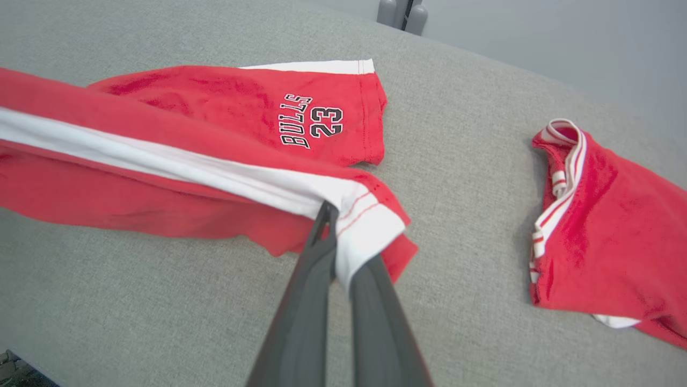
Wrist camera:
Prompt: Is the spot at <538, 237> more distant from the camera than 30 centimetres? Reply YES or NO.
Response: NO

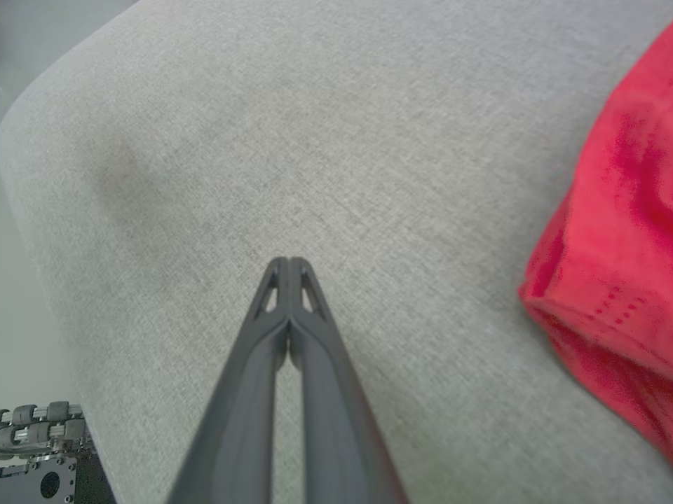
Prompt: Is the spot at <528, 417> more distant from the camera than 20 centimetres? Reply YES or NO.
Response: NO

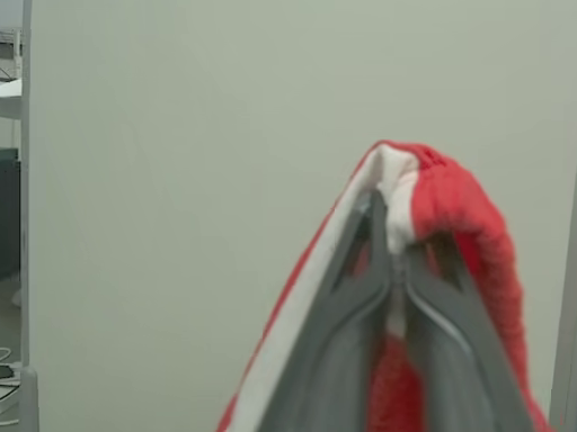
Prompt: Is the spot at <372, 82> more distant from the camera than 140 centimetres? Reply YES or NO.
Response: NO

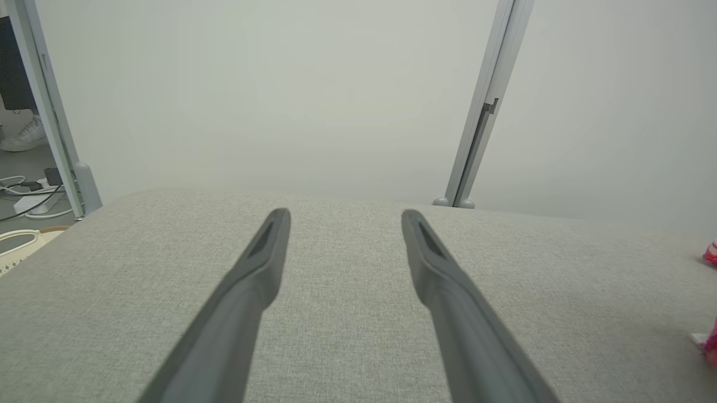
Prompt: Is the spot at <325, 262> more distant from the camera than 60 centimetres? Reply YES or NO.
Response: NO

